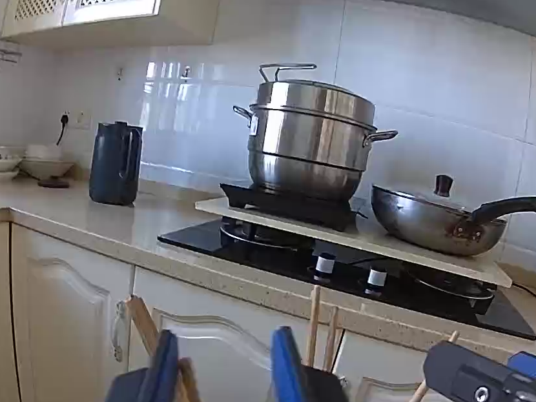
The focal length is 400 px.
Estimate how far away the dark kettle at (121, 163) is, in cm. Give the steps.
True size ~ 13.5 cm
Opposite edges: (92, 160), (139, 165)
Size in the image = sqrt((139 - 92)**2 + (165 - 160)**2) = 47 px
Distance from the camera = focal length * true size / size in the image = 400 * 13.5 / 47 = 114.9 cm
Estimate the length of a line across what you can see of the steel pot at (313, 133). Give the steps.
True size ~ 28.4 cm
Opposite edges: (253, 103), (361, 175)
Size in the image = sqrt((361 - 253)**2 + (175 - 103)**2) = 130 px
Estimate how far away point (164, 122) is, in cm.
136.4
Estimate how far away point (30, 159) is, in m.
1.337
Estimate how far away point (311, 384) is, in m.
0.095
